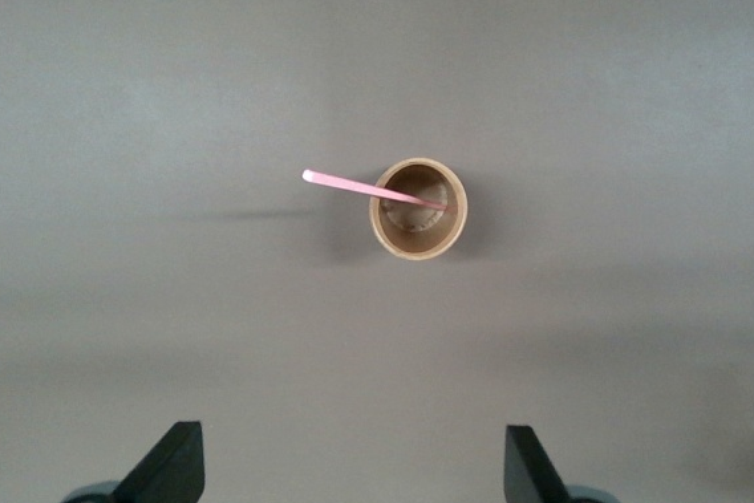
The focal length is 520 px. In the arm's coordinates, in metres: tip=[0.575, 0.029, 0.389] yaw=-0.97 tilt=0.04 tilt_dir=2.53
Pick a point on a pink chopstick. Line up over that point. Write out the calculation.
Pink chopstick: pixel (393, 194)
Where the gripper would land: (391, 258)
Gap right in the picture ~ 0.006 m
Gap up in the picture ~ 0.070 m
Picture right, in the arm's axes = (cos(yaw), sin(yaw)) = (cos(-0.97), sin(-0.97)) = (0.565, -0.825)
Picture up, in the arm's axes = (-sin(yaw), cos(yaw)) = (0.825, 0.565)
Move = gap right * picture right + gap up * picture up = 0.006 * (0.565, -0.825) + 0.070 * (0.825, 0.565) = (0.061, 0.035) m
New position = tip + move = (0.575, 0.029) + (0.061, 0.035) = (0.636, 0.064) m
Distance to move = sqrt(0.061**2 + 0.035**2) = 0.070 m
Lined up to begin with (within 0.02 m)? 0.070 >= 0.02, so no
